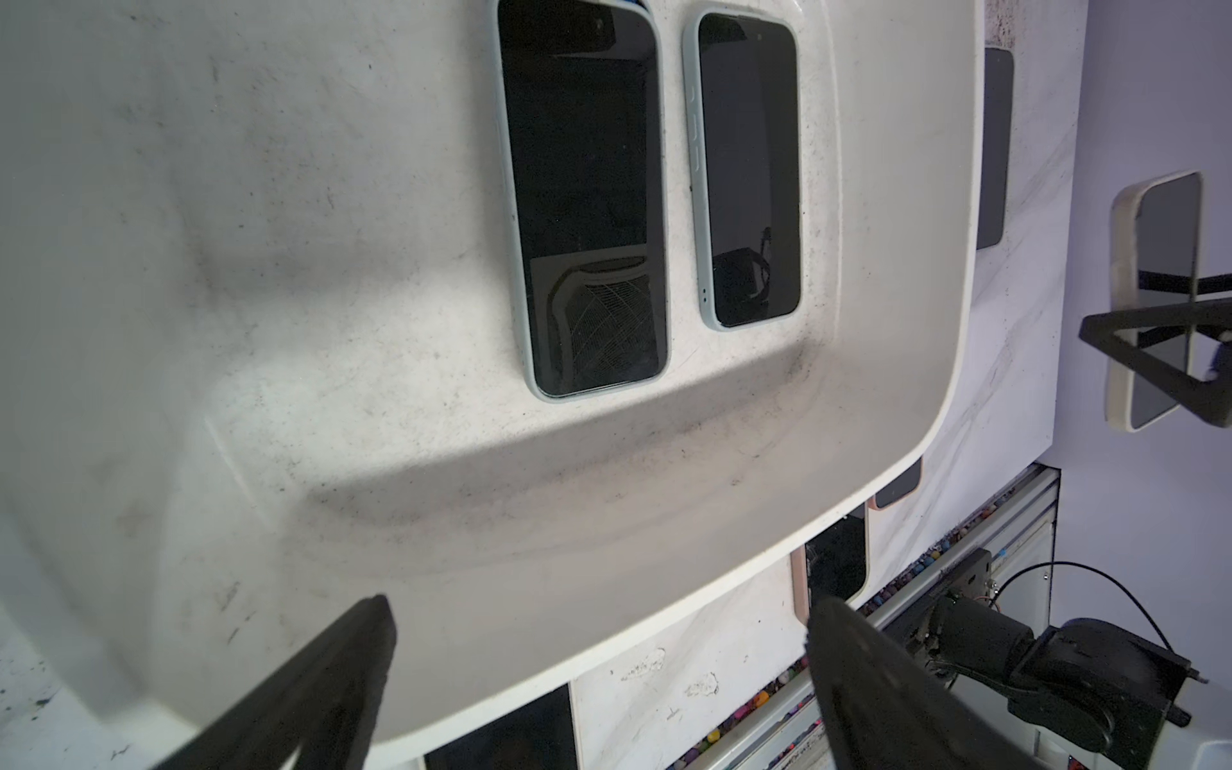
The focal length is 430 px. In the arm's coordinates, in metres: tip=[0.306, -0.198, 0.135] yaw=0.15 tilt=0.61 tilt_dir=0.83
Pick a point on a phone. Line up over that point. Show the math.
Phone: pixel (579, 110)
Where the gripper would land: (484, 475)
Offset right in the picture ~ 0.040 m
Offset up in the picture ~ 0.149 m
Picture right, in the arm's axes = (cos(yaw), sin(yaw)) = (cos(0.15), sin(0.15)) = (0.989, 0.149)
Picture up, in the arm's axes = (-sin(yaw), cos(yaw)) = (-0.149, 0.989)
Move = offset right * picture right + offset up * picture up = 0.040 * (0.989, 0.149) + 0.149 * (-0.149, 0.989) = (0.017, 0.153) m
New position = tip + move = (0.306, -0.198) + (0.017, 0.153) = (0.323, -0.045) m
Length of the move = sqrt(0.017**2 + 0.153**2) = 0.154 m
Lined up before moving (within 0.02 m)? 0.154 >= 0.02, so no
